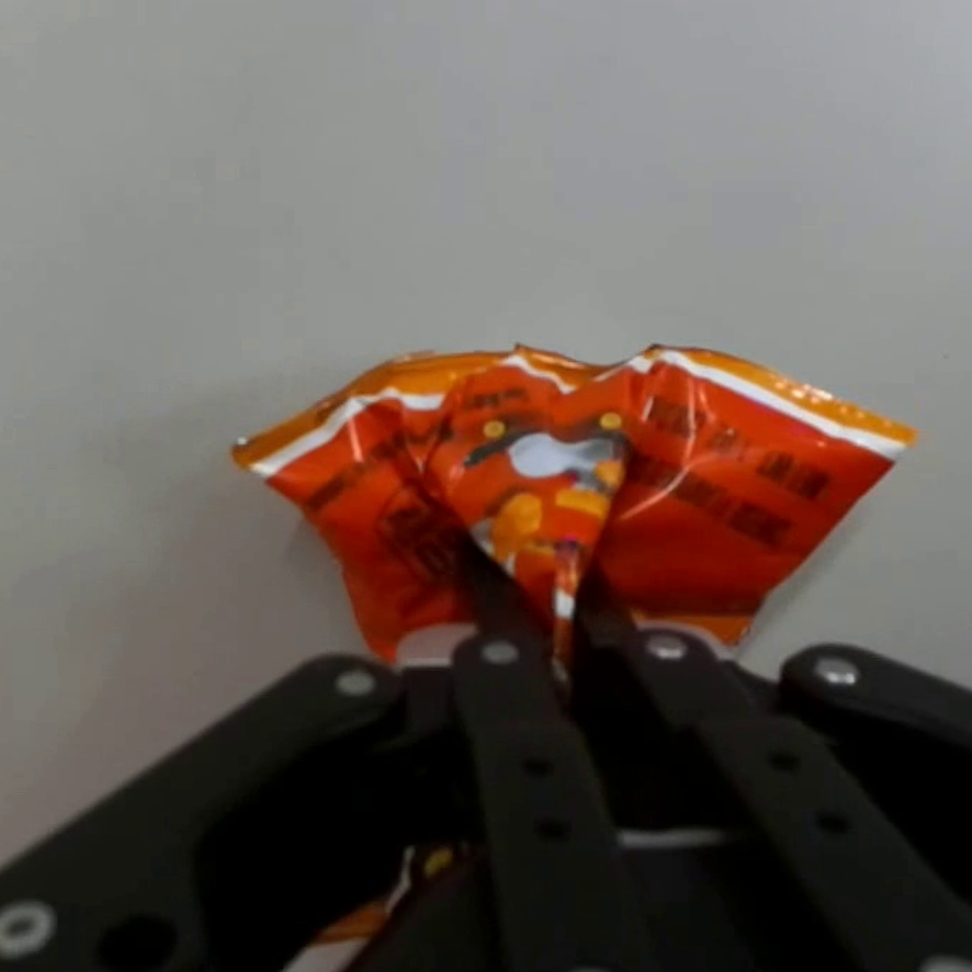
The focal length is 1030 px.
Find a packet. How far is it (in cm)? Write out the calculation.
Location: (738, 493)
Opposite edges: (300, 512), (874, 485)
Apparent span = sqrt((874 - 300)^2 + (512 - 485)^2) = 575 px
Actual span ≈ 8.6 cm
Distance from the camera = focal length * actual span / apparent span = 1030 * 8.6 / 575 = 15.4 cm
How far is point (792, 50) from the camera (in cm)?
18.3
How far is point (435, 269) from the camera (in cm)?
19.1
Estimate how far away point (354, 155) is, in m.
0.184
